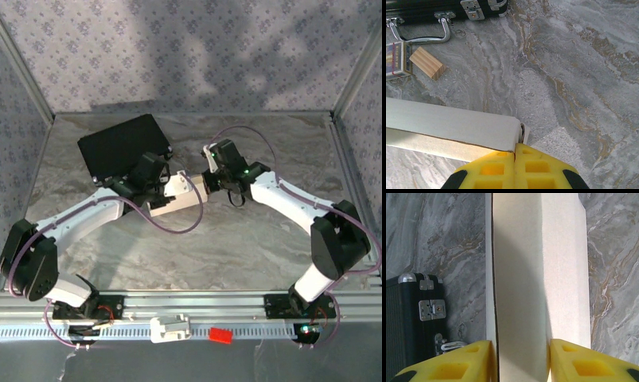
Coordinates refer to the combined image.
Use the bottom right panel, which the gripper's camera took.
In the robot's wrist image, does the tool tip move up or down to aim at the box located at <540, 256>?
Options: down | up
up
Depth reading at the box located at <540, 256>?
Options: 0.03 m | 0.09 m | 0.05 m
0.09 m
